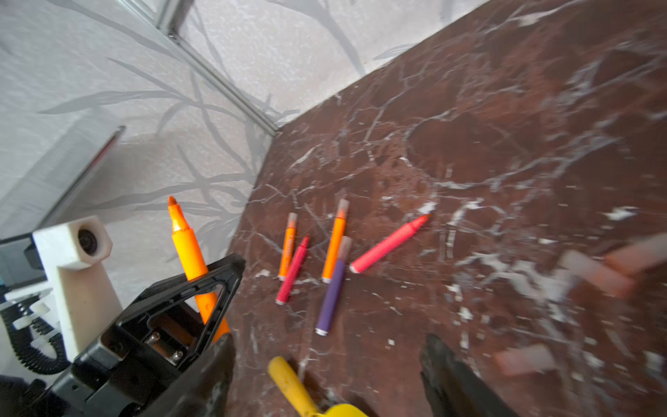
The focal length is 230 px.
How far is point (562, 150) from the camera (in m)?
0.23
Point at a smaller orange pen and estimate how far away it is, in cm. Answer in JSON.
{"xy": [288, 246], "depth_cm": 45.1}
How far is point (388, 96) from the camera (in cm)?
47.2
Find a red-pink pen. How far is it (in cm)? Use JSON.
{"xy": [408, 229], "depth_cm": 29.6}
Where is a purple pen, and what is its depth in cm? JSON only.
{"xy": [323, 327], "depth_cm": 31.7}
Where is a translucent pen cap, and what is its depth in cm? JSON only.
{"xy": [344, 204], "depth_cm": 40.2}
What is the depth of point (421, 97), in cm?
40.7
